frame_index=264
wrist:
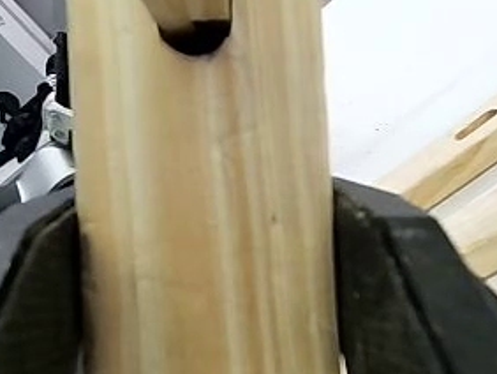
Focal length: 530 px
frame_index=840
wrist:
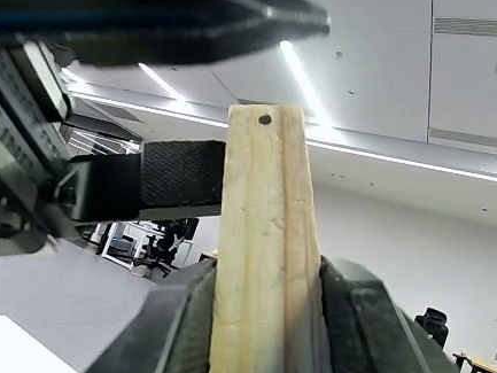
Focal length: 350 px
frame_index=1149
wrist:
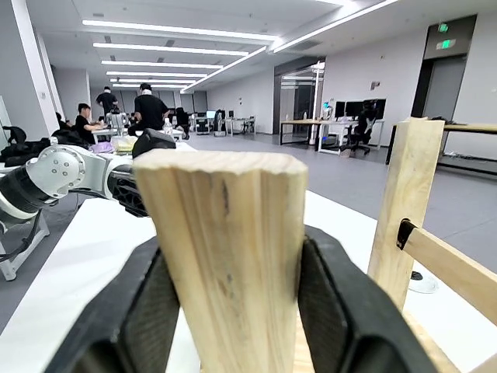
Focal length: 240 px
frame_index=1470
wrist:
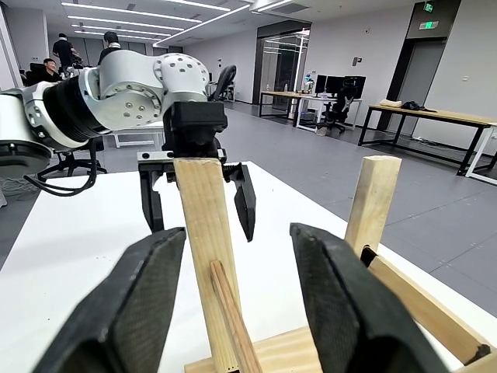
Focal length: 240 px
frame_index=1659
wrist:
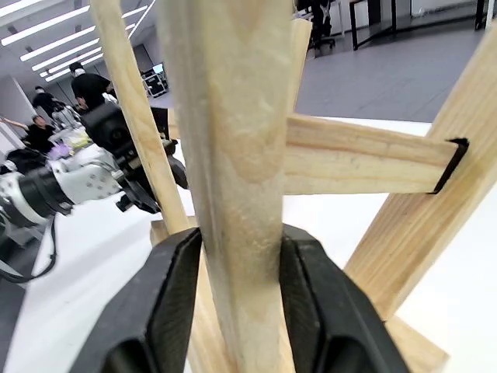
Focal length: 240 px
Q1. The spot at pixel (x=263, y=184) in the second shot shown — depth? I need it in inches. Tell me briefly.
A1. Estimated at 4.1 inches.

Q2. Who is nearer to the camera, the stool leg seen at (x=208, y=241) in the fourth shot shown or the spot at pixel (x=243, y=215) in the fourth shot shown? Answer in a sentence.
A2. It looks like the stool leg seen at (x=208, y=241) in the fourth shot shown is nearer.

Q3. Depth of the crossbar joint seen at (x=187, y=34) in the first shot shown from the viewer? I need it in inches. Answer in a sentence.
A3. It's 3.0 inches away.

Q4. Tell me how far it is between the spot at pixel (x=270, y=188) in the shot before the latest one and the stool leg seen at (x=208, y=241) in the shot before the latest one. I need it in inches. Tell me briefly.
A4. 19.0 inches or so.

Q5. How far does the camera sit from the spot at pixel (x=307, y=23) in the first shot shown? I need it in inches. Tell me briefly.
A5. About 3.2 inches from the camera.

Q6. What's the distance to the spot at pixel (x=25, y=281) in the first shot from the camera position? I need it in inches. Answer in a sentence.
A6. The camera is 2.6 inches from the spot at pixel (x=25, y=281) in the first shot.

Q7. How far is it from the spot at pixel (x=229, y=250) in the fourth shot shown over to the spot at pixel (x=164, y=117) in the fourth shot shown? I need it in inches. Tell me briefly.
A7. Estimated: 6.1 inches.

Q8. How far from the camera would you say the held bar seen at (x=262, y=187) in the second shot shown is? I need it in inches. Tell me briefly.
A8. Roughly 4.1 inches from the viewpoint.

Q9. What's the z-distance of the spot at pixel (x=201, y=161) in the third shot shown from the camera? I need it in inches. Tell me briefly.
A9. Maybe 2.5 inches.

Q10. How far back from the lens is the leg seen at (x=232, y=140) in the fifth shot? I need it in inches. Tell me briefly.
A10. Approximately 2.6 inches.

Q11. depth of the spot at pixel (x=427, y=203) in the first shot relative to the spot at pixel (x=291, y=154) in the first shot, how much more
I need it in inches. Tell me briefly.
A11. 10.1 inches behind.

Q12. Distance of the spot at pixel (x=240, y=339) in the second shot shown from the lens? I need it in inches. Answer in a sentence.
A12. The spot at pixel (x=240, y=339) in the second shot shown sits about 3.0 inches away.

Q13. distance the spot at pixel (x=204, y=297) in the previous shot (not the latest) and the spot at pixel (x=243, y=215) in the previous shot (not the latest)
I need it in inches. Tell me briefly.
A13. Somewhere around 3.2 inches.

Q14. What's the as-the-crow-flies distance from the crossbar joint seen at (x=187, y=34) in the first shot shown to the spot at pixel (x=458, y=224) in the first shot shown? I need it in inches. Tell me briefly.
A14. Just about 10.1 inches.

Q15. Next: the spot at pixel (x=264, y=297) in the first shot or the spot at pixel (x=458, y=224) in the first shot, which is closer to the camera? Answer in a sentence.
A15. The spot at pixel (x=264, y=297) in the first shot is closer.

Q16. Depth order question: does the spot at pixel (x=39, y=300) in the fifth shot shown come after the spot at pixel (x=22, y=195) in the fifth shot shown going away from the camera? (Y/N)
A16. Y

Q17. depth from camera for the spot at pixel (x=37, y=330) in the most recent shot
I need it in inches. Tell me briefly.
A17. Depth: 13.0 inches.

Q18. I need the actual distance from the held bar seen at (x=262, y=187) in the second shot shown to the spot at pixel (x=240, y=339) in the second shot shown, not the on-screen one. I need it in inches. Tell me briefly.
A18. Estimated: 1.8 inches.

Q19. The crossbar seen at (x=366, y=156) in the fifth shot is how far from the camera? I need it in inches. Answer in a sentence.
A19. Its depth is about 3.9 inches.

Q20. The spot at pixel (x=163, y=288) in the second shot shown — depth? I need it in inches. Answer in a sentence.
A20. It's 3.0 inches away.

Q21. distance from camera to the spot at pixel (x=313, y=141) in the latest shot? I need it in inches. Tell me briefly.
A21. Somewhere near 3.4 inches.

